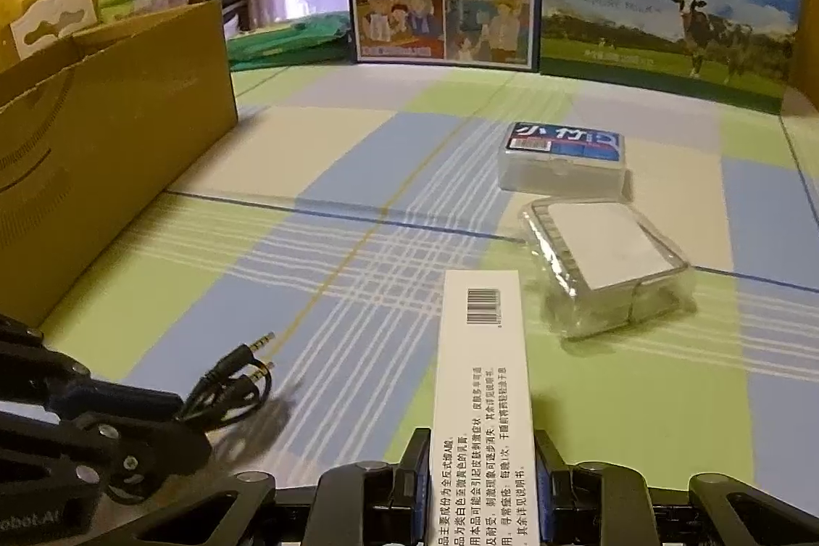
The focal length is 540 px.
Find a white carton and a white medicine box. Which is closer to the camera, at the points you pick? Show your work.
White carton: at (482, 539), depth ≈ 10.2 cm
White medicine box: at (543, 159), depth ≈ 34.5 cm
Depths: 10.2 < 34.5
Closer to the camera: white carton
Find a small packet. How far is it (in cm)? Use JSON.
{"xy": [611, 273], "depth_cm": 25.0}
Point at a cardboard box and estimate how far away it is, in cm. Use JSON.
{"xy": [75, 162], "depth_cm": 27.3}
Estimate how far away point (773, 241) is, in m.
0.322
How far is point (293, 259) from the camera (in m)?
0.309
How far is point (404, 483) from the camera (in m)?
0.101
